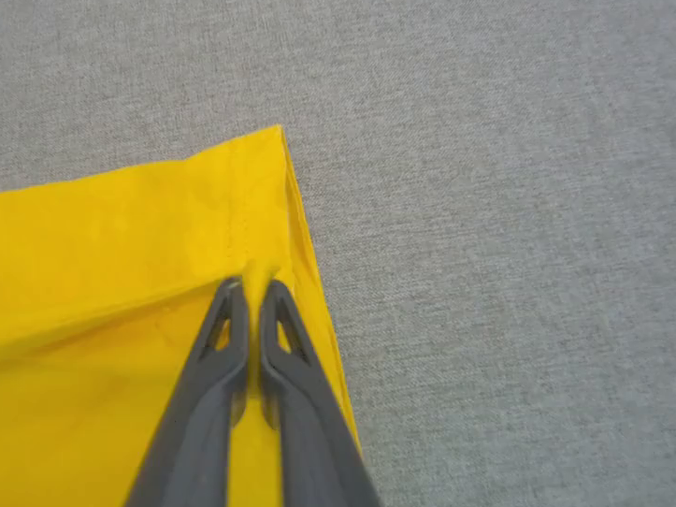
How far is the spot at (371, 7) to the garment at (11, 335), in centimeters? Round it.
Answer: 18
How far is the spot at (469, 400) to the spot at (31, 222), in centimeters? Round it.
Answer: 15
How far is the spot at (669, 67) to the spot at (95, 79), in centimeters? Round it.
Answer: 21
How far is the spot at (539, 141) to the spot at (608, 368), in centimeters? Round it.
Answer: 7
